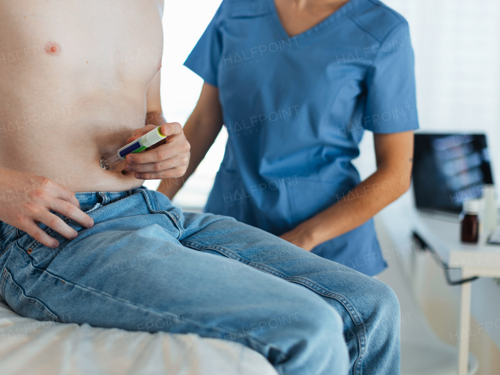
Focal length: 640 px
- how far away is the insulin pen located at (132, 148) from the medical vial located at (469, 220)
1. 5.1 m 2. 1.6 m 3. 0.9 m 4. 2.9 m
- 3. 0.9 m
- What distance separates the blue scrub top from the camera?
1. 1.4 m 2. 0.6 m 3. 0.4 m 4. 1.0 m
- 1. 1.4 m
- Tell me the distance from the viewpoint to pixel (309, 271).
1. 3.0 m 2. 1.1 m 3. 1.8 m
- 2. 1.1 m
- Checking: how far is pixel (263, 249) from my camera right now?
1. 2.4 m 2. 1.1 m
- 2. 1.1 m
